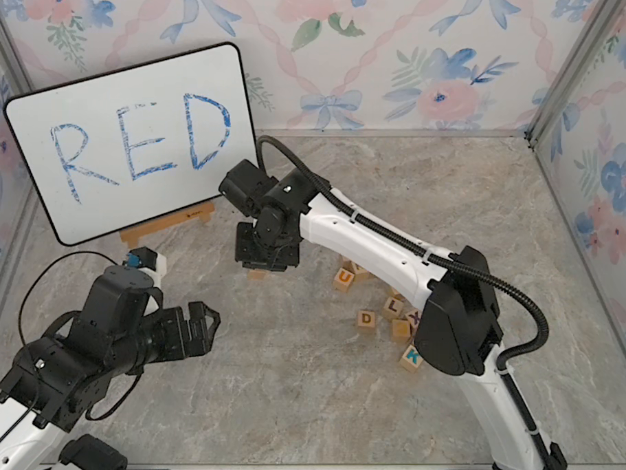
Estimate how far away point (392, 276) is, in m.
0.585
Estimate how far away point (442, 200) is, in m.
1.121
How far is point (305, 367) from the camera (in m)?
0.885
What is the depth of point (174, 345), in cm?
64.3
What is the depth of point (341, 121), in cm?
125.5
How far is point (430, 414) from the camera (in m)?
0.841
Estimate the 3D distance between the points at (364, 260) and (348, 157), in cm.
61.2
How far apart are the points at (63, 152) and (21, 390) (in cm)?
49.9
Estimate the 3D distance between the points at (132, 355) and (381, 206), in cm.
67.5
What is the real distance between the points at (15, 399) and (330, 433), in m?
0.520
